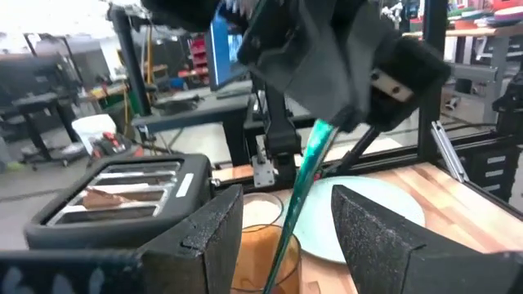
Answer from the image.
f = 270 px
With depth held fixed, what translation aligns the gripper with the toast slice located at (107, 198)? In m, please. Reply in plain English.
The planar move that aligns the end effector with the toast slice located at (107, 198) is 0.24 m left and 0.14 m down.
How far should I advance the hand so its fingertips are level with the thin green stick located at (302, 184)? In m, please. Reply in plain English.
Moving straight along its axis, the tool tip reaches the level of the thin green stick located at (302, 184) after 0.01 m.
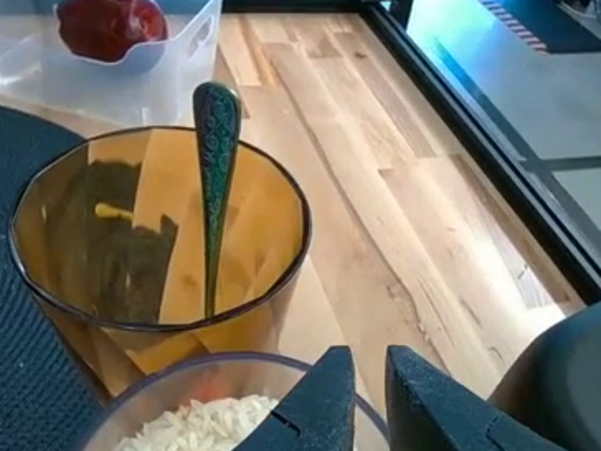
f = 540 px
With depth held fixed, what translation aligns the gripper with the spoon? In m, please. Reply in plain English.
The planar move that aligns the end effector with the spoon is 0.05 m left and 0.02 m up.
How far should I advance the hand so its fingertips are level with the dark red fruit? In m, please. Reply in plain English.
Moving straight along its axis, the tool tip reaches the level of the dark red fruit after 0.39 m.
